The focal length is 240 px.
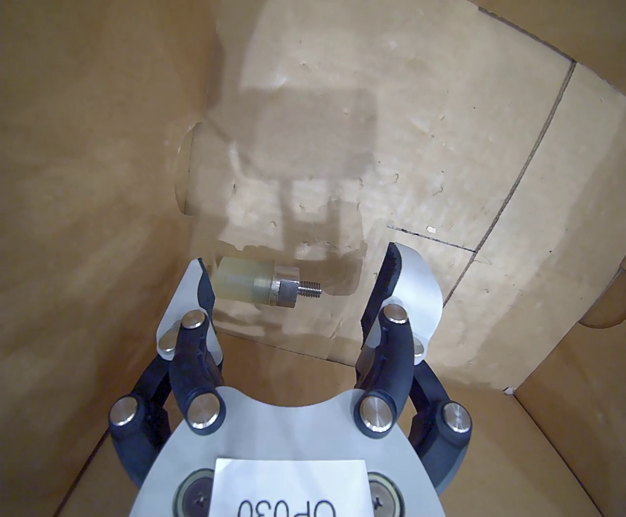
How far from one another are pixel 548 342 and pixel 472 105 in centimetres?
19.0

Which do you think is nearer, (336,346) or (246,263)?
(246,263)

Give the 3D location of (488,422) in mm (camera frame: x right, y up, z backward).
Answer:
(151, -133, -171)

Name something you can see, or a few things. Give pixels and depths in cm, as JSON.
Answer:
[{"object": "metal threaded stud", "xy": [265, 283], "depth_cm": 13.5}, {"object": "box floor", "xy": [440, 147], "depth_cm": 12.0}]

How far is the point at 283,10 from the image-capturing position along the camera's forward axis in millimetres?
102

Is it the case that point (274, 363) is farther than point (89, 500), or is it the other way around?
point (274, 363)

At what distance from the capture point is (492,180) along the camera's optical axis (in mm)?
125

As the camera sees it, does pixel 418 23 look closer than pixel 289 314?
Yes

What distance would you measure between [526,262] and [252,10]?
21.3 centimetres

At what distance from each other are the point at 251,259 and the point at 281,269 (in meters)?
0.022

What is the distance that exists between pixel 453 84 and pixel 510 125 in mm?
40

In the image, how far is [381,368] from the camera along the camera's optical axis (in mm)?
69

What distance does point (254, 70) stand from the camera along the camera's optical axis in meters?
0.112

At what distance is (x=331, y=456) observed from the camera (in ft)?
0.172

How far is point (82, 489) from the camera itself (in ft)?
0.291

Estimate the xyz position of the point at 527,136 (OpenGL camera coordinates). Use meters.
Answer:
(0.125, 0.064, -0.115)

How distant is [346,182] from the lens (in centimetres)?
13.0

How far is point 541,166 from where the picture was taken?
0.120 metres
